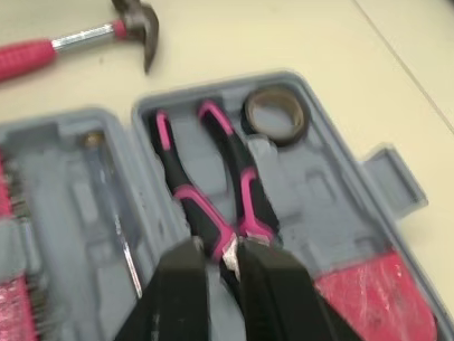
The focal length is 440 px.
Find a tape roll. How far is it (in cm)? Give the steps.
Position in the image: (280, 97)
Edge pixels: (245, 101), (306, 127)
Size in the image = √((306 - 245)² + (127 - 101)²) = 66 px
Physical size ≈ 4.2 cm
Depth = focal length · physical size / size in the image = 440 · 4.2 / 66 = 28.0 cm
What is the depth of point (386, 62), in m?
0.329
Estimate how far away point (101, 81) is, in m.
0.285
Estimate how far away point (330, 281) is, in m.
0.223
